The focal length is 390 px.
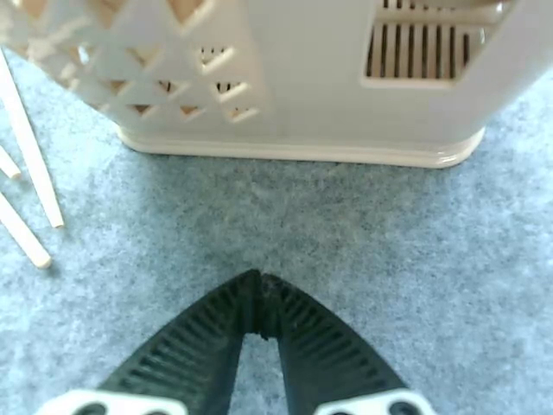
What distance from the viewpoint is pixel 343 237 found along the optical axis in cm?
14.3

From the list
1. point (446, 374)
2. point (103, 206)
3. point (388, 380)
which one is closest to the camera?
point (388, 380)

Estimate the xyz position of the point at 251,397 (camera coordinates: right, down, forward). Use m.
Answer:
(-0.012, 0.065, 0.133)

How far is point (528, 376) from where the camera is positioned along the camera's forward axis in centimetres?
12.9

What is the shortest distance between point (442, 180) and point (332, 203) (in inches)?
1.63

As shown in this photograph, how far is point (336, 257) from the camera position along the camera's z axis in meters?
0.142

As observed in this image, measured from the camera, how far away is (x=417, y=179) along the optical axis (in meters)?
0.145

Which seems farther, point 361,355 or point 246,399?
point 246,399

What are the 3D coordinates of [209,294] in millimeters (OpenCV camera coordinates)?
(-22, 25, 113)

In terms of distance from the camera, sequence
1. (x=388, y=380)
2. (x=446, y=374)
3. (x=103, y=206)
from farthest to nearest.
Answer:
(x=103, y=206) → (x=446, y=374) → (x=388, y=380)

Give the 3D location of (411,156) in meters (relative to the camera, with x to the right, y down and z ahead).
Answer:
(0.045, -0.018, 0.141)

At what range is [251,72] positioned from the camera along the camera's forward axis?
9.4 centimetres

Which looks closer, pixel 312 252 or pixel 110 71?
pixel 110 71

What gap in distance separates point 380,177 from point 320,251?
3.6 cm

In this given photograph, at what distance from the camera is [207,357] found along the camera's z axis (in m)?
0.088

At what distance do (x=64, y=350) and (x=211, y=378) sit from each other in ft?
0.300

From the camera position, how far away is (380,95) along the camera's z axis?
99mm

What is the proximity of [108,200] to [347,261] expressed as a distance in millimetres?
96

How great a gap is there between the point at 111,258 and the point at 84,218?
0.79 inches

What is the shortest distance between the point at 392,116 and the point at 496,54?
35 mm

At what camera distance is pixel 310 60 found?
0.285 feet

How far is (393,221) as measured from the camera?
0.143m

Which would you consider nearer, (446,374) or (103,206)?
(446,374)
